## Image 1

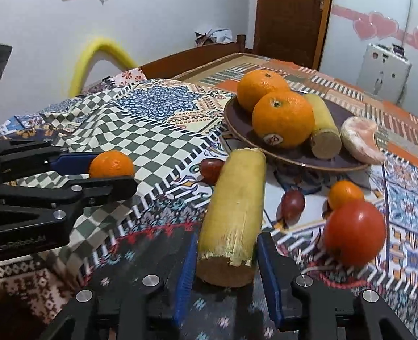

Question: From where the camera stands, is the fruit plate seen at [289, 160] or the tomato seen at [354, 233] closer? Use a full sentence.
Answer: Between the tomato seen at [354, 233] and the fruit plate seen at [289, 160], the nearer to the camera turns out to be the tomato.

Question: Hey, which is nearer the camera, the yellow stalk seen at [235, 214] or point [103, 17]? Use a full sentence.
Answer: The yellow stalk seen at [235, 214] and point [103, 17] differ in depth, and the closer of them is the yellow stalk seen at [235, 214].

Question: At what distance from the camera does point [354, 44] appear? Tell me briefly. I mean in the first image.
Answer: The distance between the lens and point [354, 44] is 1429 millimeters.

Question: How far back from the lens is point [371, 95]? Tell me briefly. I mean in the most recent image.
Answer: Looking through the camera, point [371, 95] is about 946 millimeters away.

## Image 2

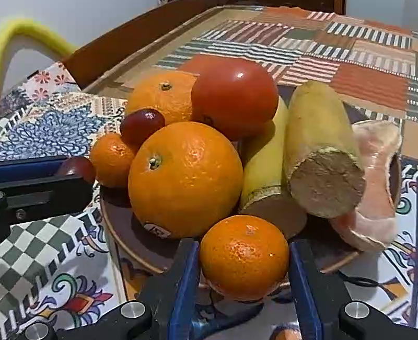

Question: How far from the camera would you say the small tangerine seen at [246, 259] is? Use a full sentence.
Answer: Measured from the camera, the small tangerine seen at [246, 259] is 106 millimeters away.

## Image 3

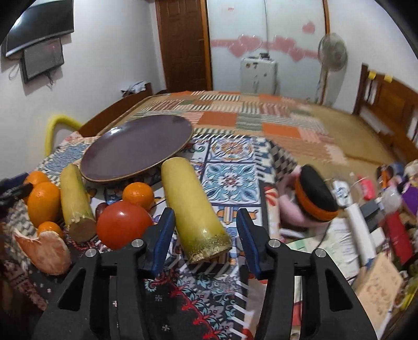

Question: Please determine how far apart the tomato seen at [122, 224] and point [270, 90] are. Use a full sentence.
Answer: As the crow flies, the tomato seen at [122, 224] to point [270, 90] is 1733 millimeters.

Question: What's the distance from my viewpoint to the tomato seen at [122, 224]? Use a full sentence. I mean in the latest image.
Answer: Looking through the camera, the tomato seen at [122, 224] is about 104 millimeters away.

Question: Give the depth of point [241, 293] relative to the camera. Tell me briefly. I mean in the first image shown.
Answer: The distance between the lens and point [241, 293] is 124 millimeters.

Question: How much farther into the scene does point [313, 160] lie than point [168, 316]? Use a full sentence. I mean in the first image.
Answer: How much farther point [313, 160] is than point [168, 316] from the camera: 145 millimeters.

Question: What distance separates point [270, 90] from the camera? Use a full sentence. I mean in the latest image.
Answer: Seen from the camera, point [270, 90] lies at a depth of 1393 millimeters.

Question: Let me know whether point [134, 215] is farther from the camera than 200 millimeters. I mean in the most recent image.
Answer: No.

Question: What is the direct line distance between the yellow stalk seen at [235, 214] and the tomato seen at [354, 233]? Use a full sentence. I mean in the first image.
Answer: As the crow flies, the yellow stalk seen at [235, 214] to the tomato seen at [354, 233] is 78 millimeters.

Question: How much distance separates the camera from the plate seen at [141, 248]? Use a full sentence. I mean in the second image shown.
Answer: The image puts the plate seen at [141, 248] at a depth of 166 millimeters.

